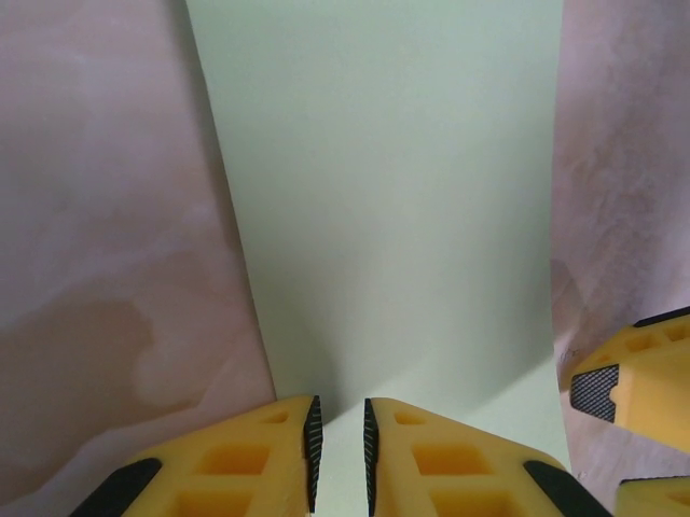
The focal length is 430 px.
Prompt: how far away is the pinkish worktop @ [97, 214] from the spot at [653, 409]
Report lengths in inches.
Response: approx. 7 inches

Prompt: I need to know which is nearer the camera, the spot at [619, 368] or the pinkish worktop @ [97, 214].
Response: the pinkish worktop @ [97, 214]

Prompt: Tell me if the spot at [653, 409] is farther away than the spot at [146, 354]. (yes/no)
Response: yes

Prompt: Depth estimate for the spot at [443, 308], please. Report lengths in inches.
Response: approx. 4 inches

Prompt: Judging from the image, how far is the spot at [332, 343] from the spot at [619, 368] (inches)?
Response: approx. 4 inches

